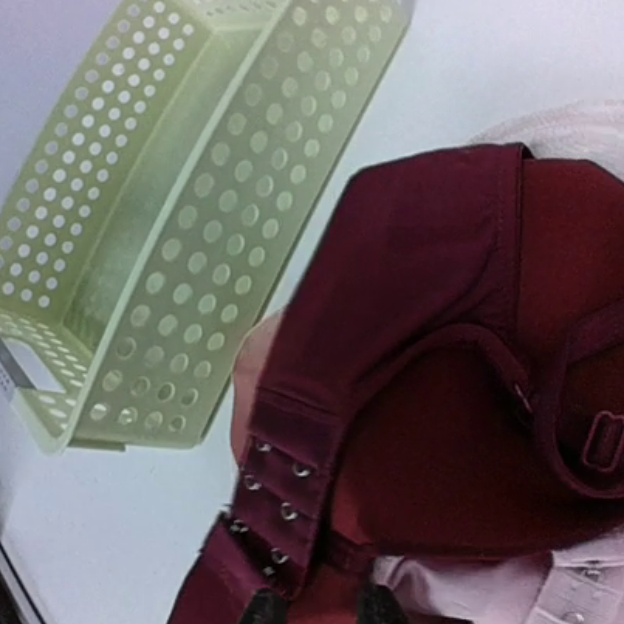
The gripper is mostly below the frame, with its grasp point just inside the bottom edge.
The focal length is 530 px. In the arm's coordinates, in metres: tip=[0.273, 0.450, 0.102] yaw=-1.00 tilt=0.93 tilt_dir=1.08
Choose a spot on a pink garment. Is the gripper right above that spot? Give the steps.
Pink garment: pixel (596, 620)
Spot straight below the gripper: (404, 583)
Gap right in the image ≈ 0.047 m
Gap up in the image ≈ -0.011 m
Image right, in the arm's axes = (cos(yaw), sin(yaw)) = (cos(-1.00), sin(-1.00)) = (0.540, -0.841)
Image up, in the arm's axes = (-sin(yaw), cos(yaw)) = (0.841, 0.540)
Move = gap right × image right + gap up × image up = 0.047 × (0.540, -0.841) + (-0.011) × (0.841, 0.540) = (0.016, -0.045) m
New position = tip + move = (0.273, 0.450) + (0.016, -0.045) = (0.289, 0.405) m
Length of the move = √(0.016² + (-0.045)²) = 0.048 m
Lined up (within 0.02 m)? 0.048 ≥ 0.02, so no
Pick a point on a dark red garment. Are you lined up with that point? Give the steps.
Dark red garment: pixel (510, 339)
Spot straight below the gripper: (404, 583)
Gap right in the image ≈ 0.028 m
Gap up in the image ≈ 0.064 m
Image right, in the arm's axes = (cos(yaw), sin(yaw)) = (cos(-1.00), sin(-1.00)) = (0.540, -0.841)
Image up, in the arm's axes = (-sin(yaw), cos(yaw)) = (0.841, 0.540)
Move = gap right × image right + gap up × image up = 0.028 × (0.540, -0.841) + 0.064 × (0.841, 0.540) = (0.069, 0.011) m
New position = tip + move = (0.273, 0.450) + (0.069, 0.011) = (0.342, 0.461) m
Length of the move = √(0.069² + 0.011²) = 0.070 m
Lined up (within 0.02 m)? 0.070 ≥ 0.02, so no
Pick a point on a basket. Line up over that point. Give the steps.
Basket: pixel (197, 181)
Spot straight below the gripper: (404, 583)
Gap right in the image ≈ -0.077 m
Gap up in the image ≈ 0.143 m
Image right, in the arm's axes = (cos(yaw), sin(yaw)) = (cos(-1.00), sin(-1.00)) = (0.540, -0.841)
Image up, in the arm's axes = (-sin(yaw), cos(yaw)) = (0.841, 0.540)
Move = gap right × image right + gap up × image up = -0.077 × (0.540, -0.841) + 0.143 × (0.841, 0.540) = (0.079, 0.142) m
New position = tip + move = (0.273, 0.450) + (0.079, 0.142) = (0.352, 0.592) m
Length of the move = √(0.079² + 0.142²) = 0.162 m
Lined up to begin with (within 0.02 m)? 0.162 ≥ 0.02, so no
